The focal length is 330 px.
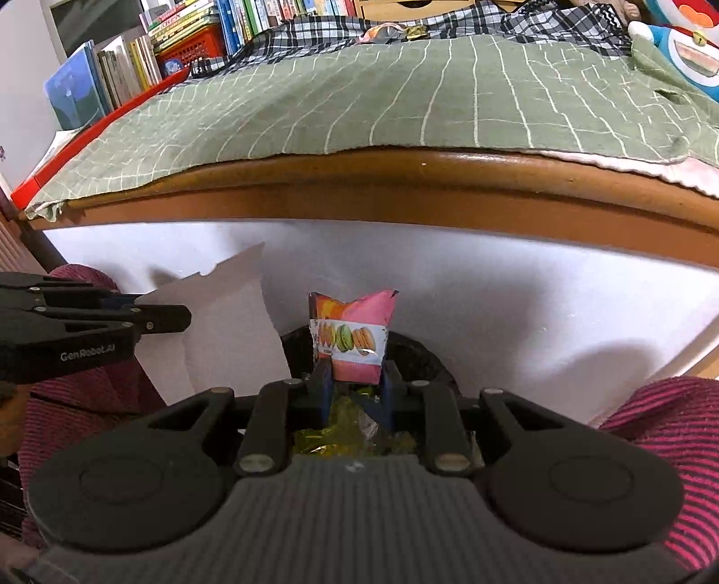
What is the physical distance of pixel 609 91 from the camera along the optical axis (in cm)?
20.3

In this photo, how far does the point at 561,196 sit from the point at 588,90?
148 millimetres

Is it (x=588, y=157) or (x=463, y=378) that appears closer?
(x=588, y=157)

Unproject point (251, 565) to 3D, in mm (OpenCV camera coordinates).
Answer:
(-14, 38, 32)

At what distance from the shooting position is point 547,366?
1.172ft

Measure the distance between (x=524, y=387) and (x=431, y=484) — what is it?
43.0 centimetres

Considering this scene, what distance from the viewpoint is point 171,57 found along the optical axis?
672mm

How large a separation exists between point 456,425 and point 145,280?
0.611m

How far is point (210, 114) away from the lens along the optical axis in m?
0.320

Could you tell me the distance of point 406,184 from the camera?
0.204 metres

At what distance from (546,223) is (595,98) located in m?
0.134

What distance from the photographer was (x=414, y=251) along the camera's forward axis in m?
0.290

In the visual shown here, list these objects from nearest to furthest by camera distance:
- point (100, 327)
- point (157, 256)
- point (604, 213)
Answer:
point (100, 327) → point (604, 213) → point (157, 256)

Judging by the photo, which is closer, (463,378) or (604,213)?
(604,213)

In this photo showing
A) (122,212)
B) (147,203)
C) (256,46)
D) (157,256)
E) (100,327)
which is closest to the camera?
(100,327)

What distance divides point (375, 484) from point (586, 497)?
38 mm

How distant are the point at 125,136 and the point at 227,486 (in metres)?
0.568

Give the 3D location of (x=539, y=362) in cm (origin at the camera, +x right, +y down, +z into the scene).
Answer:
(22.3, 9.3, 35.6)

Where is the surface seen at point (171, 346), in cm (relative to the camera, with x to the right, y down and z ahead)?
(-12.8, 4.2, 20.6)

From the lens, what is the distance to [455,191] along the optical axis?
0.198 metres

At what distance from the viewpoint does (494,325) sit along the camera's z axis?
333mm

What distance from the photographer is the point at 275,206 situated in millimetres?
262

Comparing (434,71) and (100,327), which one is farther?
(434,71)
